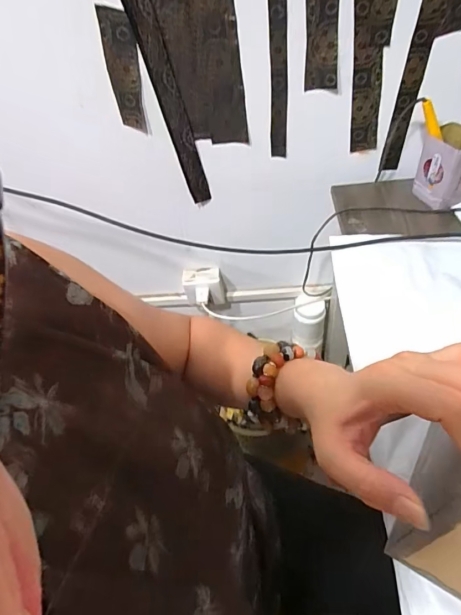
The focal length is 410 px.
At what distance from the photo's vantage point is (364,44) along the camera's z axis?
1.877 feet

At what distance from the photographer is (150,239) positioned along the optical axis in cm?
90.0

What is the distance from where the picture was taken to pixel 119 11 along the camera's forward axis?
553 mm

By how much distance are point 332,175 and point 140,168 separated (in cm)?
35.3

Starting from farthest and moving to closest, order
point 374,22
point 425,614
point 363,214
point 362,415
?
point 363,214, point 374,22, point 425,614, point 362,415

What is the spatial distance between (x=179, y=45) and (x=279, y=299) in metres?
0.607

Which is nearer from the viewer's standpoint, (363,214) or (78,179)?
(363,214)

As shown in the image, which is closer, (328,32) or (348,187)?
(328,32)

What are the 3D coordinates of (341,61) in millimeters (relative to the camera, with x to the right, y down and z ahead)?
(164, -362, 583)

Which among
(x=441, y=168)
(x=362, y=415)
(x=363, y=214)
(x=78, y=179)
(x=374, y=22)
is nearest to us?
(x=362, y=415)

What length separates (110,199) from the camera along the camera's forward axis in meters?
0.825

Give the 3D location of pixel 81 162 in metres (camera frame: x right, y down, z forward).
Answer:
(-0.276, -0.271, 0.773)

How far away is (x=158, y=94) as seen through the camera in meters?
0.645

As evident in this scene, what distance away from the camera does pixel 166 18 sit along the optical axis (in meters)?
0.552

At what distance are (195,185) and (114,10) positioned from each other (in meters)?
0.296

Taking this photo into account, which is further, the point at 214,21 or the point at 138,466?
the point at 214,21

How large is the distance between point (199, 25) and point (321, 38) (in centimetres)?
17.2

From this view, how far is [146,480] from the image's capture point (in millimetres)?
258

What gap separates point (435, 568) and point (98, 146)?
0.769 metres

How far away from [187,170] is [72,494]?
25.24 inches

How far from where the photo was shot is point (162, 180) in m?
0.774

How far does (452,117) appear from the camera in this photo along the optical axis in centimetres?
64.0

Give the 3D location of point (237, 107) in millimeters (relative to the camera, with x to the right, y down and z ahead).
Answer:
(12, -322, 649)
